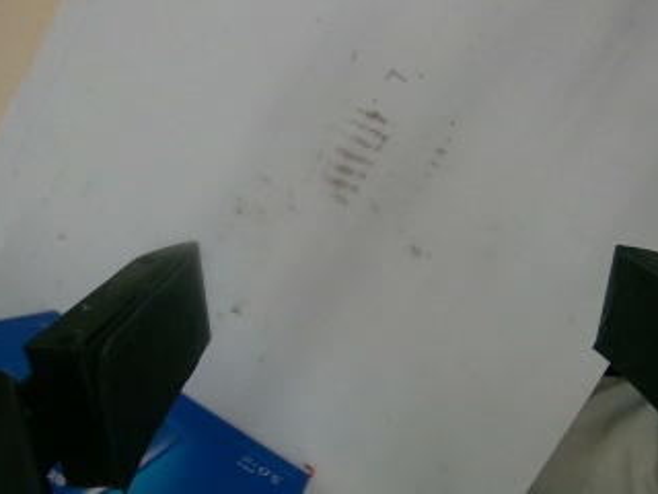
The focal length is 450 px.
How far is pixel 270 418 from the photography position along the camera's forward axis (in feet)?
1.140

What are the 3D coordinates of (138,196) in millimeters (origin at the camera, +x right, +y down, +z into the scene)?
(-148, -39, 359)

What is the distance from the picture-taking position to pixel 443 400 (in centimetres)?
32.7

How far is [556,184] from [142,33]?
33.2 cm

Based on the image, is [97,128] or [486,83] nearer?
[486,83]

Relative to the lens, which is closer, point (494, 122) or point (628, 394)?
point (494, 122)

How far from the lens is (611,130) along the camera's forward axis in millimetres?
302

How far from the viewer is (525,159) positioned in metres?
0.312

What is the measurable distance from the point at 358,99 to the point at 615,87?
0.598 feet

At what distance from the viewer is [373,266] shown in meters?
0.331

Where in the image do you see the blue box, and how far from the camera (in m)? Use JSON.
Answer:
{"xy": [221, 453], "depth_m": 0.312}

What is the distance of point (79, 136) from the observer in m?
0.365

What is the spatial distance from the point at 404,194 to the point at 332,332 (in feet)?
0.381

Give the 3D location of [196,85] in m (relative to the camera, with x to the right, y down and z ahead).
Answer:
(-0.101, -0.124, 0.348)

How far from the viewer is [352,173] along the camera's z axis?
1.088ft

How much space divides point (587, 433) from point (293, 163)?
405 mm

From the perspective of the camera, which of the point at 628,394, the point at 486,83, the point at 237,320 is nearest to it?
the point at 486,83

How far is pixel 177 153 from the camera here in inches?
13.87
